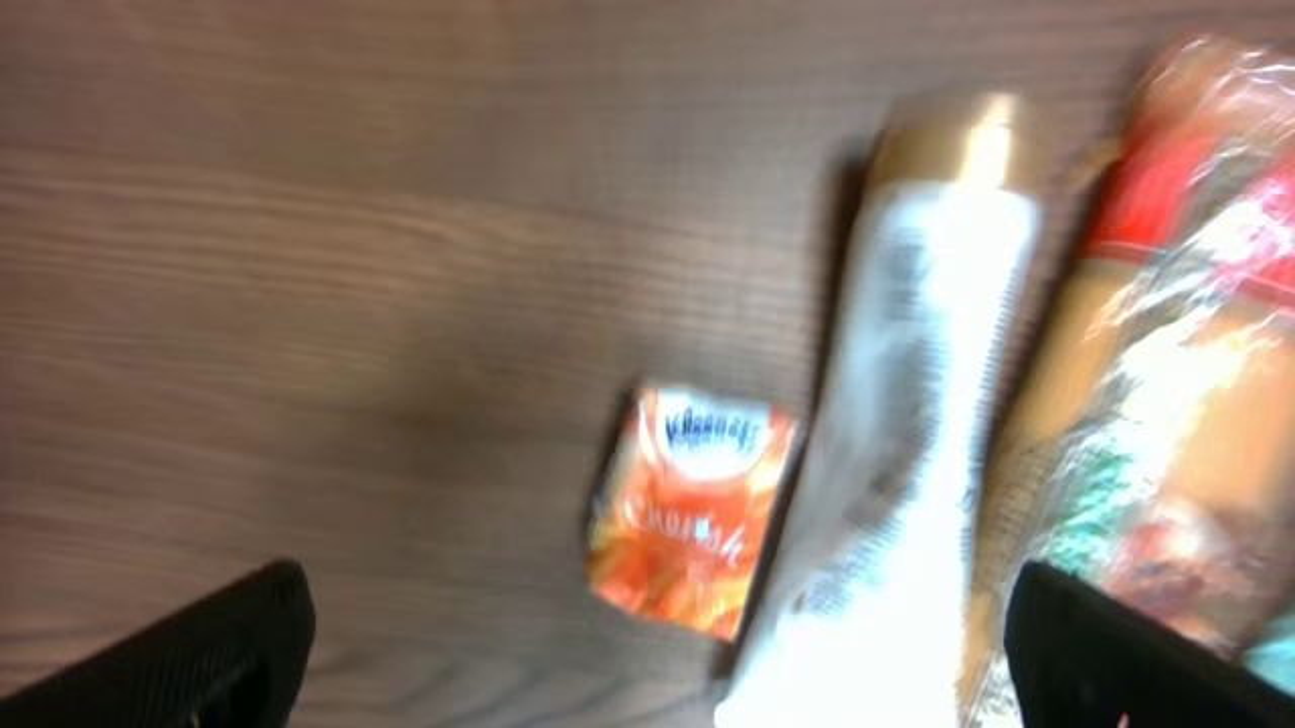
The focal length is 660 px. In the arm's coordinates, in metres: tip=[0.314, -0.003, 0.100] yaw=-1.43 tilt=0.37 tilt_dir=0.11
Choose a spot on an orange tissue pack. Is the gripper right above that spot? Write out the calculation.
Orange tissue pack: pixel (684, 502)
Spot straight below the gripper: (643, 446)
Gap right in the picture ≈ 0.013 m
Gap up in the picture ≈ -0.017 m
Picture right, in the arm's axes = (cos(yaw), sin(yaw)) = (cos(-1.43), sin(-1.43)) = (0.140, -0.990)
Picture up, in the arm's axes = (-sin(yaw), cos(yaw)) = (0.990, 0.140)
Move = gap right × picture right + gap up × picture up = 0.013 × (0.140, -0.990) + (-0.017) × (0.990, 0.140) = (-0.015, -0.015) m
New position = tip + move = (0.314, -0.003) + (-0.015, -0.015) = (0.299, -0.018) m
Length of the move = √((-0.015)² + (-0.015)²) = 0.021 m
Lined up (within 0.02 m)? 0.021 ≥ 0.02, so no
